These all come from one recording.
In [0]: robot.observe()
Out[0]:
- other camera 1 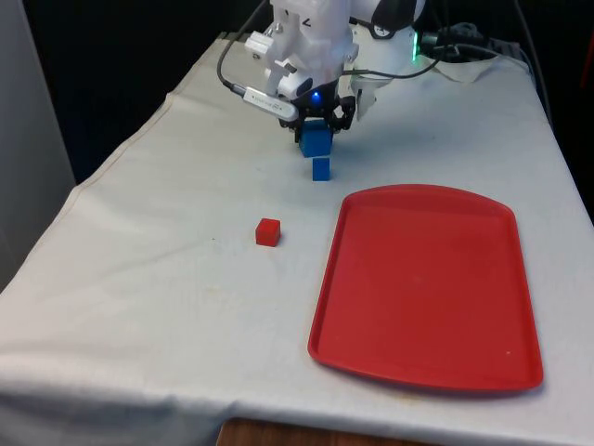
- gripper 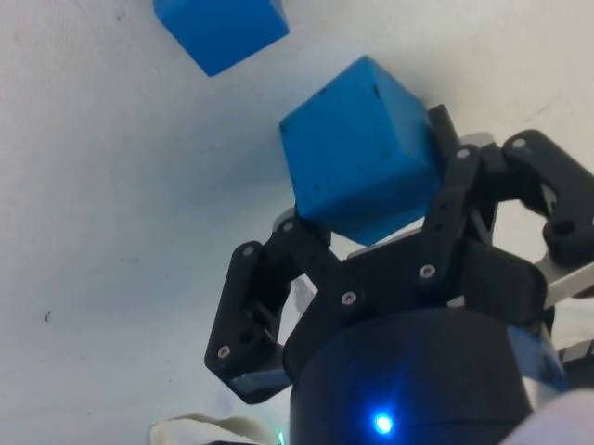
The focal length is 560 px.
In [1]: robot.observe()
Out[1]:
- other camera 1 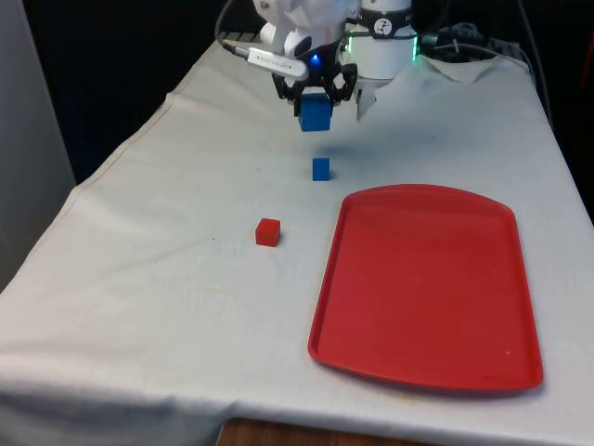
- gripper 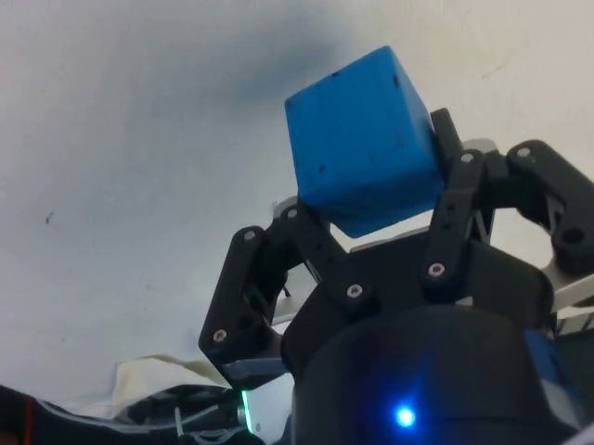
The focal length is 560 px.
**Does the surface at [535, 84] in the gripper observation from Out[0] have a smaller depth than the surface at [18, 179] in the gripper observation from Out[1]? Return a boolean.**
true

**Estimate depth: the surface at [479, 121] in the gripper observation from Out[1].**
36.5 cm

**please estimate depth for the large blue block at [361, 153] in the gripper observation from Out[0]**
19.4 cm

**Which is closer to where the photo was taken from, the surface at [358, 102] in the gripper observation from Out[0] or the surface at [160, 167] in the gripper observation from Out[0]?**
the surface at [358, 102] in the gripper observation from Out[0]

